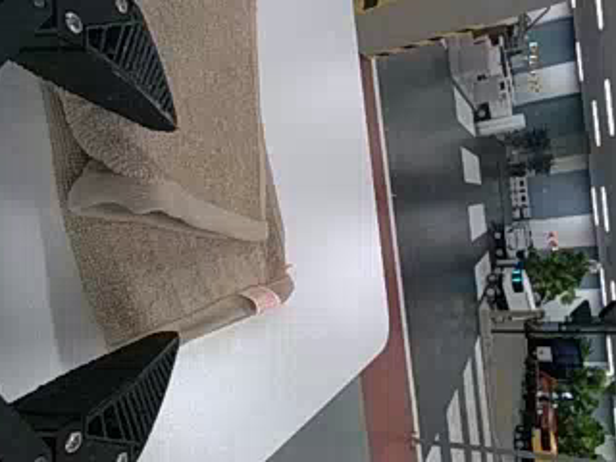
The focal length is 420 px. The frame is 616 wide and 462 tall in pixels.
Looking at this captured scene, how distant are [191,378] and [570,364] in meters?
14.578

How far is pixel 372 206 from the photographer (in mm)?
574

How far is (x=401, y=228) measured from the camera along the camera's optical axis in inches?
138.68

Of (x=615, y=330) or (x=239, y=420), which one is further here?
(x=615, y=330)

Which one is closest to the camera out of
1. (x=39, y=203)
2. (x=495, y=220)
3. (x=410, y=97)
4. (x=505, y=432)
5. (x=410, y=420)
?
(x=39, y=203)

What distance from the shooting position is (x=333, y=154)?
1.648 feet

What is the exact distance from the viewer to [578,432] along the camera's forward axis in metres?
8.937

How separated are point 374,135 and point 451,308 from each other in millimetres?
2570

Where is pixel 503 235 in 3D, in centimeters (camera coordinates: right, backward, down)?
(438.9, -904.4, 10.9)

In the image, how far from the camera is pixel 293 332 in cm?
39.4

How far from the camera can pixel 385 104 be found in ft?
11.530

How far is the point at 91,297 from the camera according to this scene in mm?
250

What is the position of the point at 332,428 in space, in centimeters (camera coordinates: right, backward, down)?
(12.9, -217.6, 103.1)

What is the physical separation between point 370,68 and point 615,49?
754.0 cm

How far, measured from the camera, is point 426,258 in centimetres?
407.2

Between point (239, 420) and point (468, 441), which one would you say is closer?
point (239, 420)

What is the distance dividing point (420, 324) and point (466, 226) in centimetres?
294.6

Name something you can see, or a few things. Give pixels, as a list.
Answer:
- towel [205,126]
